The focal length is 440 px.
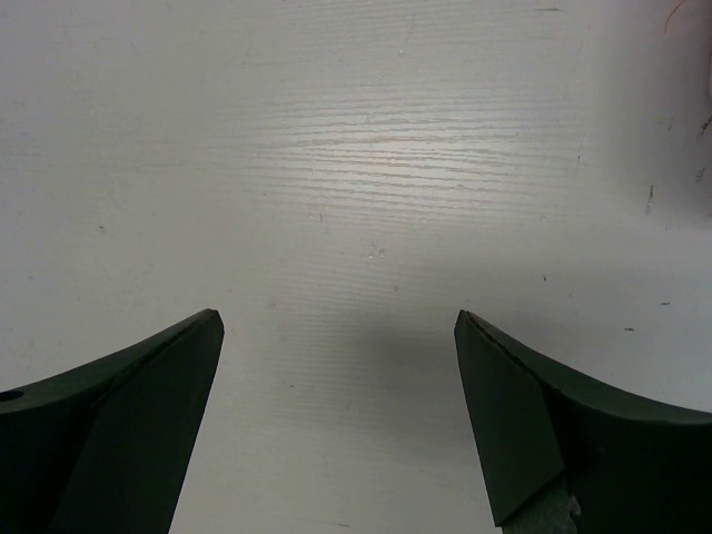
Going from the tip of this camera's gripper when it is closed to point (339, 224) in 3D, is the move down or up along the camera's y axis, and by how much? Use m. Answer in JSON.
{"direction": "up", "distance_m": 0.046}

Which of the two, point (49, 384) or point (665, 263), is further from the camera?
point (665, 263)

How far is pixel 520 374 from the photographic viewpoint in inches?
3.70

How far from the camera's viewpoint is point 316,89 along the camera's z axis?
9.83 inches

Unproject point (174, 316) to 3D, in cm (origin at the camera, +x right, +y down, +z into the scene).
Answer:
(-12.0, 2.8, 28.6)

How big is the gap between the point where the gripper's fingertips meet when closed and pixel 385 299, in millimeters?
109

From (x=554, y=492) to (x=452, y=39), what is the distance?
0.743 ft

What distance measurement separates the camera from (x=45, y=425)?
65 millimetres

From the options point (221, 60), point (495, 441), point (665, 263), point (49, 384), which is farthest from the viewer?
point (221, 60)

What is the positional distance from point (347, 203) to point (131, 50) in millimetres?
168

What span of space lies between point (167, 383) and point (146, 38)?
0.25 meters

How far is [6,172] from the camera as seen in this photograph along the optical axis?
29.8 cm

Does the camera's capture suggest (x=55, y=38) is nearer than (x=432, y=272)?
No

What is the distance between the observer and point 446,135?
0.24 metres

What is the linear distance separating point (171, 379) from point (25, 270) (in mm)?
272

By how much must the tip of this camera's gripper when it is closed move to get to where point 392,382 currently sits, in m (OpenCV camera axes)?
(0.028, 0.049, 0.112)

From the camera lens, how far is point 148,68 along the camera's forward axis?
268 millimetres

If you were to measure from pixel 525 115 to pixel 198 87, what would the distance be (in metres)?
0.19

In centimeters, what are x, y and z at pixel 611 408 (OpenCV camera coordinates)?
(4.1, 2.2, 7.0)

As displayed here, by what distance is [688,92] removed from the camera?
213mm

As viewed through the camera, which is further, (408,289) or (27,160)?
(27,160)

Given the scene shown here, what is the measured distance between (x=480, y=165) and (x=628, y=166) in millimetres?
74

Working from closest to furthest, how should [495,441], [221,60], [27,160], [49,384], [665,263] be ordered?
1. [49,384]
2. [495,441]
3. [665,263]
4. [221,60]
5. [27,160]

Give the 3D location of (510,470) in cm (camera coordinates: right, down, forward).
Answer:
(3.5, 4.5, 9.9)

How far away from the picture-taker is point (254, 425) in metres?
0.28

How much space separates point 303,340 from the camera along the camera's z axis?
270 mm

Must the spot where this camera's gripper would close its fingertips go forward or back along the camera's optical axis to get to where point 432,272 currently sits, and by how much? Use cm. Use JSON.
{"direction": "forward", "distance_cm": 10.0}
